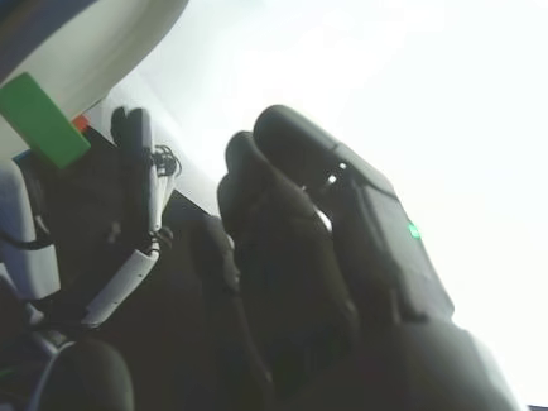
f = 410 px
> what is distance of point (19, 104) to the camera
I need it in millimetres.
276
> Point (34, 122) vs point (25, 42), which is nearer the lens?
point (25, 42)
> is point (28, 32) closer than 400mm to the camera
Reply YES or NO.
YES
